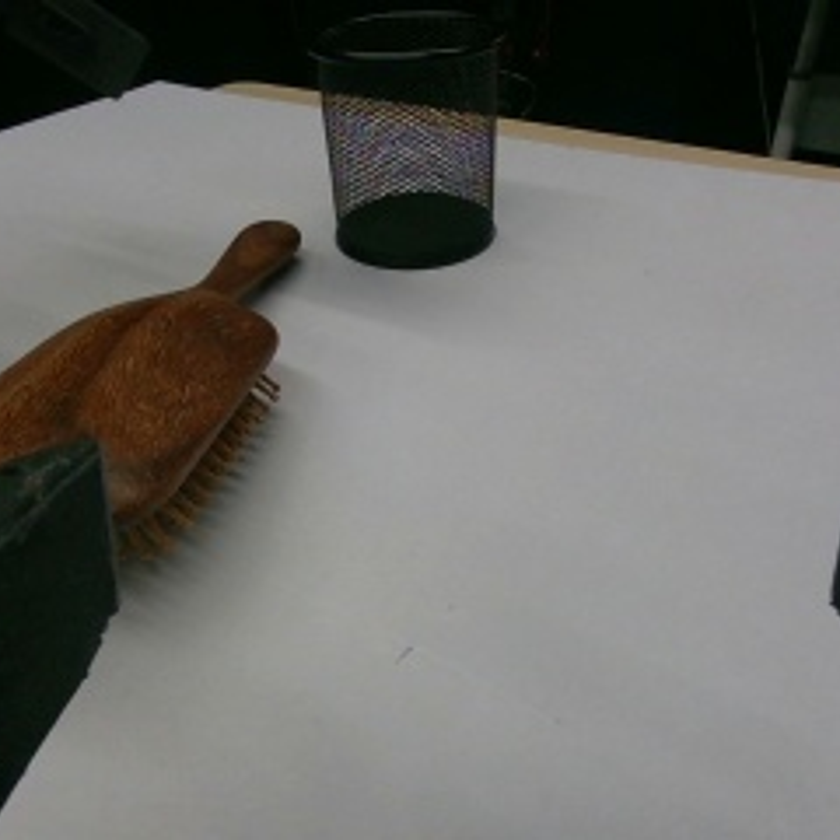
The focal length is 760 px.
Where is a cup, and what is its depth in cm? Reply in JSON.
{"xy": [407, 61], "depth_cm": 30.7}
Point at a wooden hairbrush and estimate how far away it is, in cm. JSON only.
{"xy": [145, 379], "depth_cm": 21.9}
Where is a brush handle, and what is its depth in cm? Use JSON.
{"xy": [264, 246], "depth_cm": 34.4}
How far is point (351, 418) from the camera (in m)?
0.278
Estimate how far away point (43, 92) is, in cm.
140.3
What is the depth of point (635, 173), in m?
0.451
